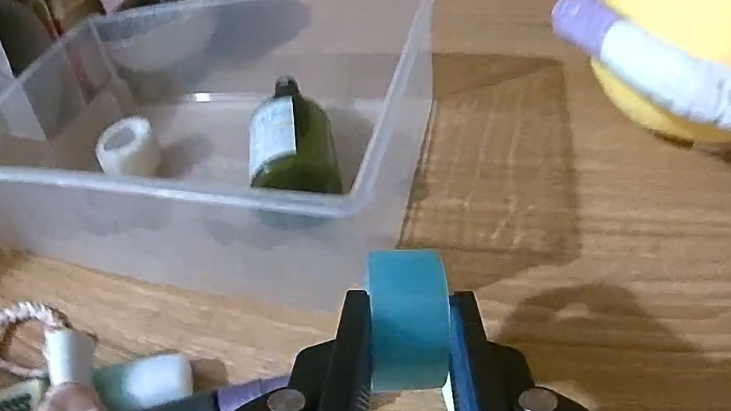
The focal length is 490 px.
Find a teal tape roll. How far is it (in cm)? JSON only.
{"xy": [411, 325], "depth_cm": 11.1}
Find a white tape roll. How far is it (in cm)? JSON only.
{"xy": [127, 149], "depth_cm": 24.7}
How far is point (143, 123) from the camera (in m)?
0.262
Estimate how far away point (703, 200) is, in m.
0.213
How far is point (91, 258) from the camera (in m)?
0.214
